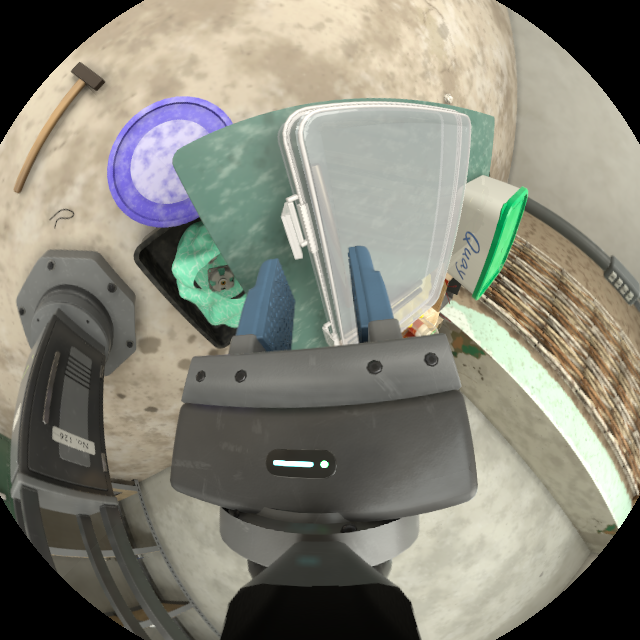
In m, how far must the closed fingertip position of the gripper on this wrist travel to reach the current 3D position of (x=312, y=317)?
0.099

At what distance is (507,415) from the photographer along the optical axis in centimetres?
71.0

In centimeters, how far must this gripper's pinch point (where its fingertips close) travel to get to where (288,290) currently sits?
2.0

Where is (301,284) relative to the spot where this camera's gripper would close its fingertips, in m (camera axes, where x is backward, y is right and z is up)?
(-0.059, -0.015, 0.005)

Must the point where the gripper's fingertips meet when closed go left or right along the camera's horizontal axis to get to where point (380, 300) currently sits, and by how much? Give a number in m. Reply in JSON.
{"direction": "right", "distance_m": 0.025}

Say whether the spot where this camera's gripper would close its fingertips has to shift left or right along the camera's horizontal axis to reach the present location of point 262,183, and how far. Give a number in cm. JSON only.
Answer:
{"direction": "left", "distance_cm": 3.4}

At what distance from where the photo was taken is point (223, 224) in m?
0.117

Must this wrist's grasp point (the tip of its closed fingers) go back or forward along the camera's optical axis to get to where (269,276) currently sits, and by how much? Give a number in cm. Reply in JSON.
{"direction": "back", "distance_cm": 2.1}

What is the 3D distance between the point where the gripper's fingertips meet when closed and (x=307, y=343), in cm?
13.3

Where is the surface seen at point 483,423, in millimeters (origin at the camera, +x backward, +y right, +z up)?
(-866, 885, -560)

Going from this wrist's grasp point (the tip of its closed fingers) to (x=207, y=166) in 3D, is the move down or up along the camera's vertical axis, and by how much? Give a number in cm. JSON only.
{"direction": "up", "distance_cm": 5.8}

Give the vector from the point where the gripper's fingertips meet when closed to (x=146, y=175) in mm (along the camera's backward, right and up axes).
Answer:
(-47, -223, 161)

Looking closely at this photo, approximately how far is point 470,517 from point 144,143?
1613mm

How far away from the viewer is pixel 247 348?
0.266 feet

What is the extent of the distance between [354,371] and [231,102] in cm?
55.1

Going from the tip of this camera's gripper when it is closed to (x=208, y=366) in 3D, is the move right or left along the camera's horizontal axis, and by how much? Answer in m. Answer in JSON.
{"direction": "left", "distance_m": 0.040}

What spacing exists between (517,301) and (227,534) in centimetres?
121.6

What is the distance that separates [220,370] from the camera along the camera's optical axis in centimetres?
7.1

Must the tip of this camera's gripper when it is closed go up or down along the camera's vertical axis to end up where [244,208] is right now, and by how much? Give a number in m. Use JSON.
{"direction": "up", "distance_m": 0.043}

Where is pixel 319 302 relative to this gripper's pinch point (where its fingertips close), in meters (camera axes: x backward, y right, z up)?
(-0.088, 0.000, -0.008)
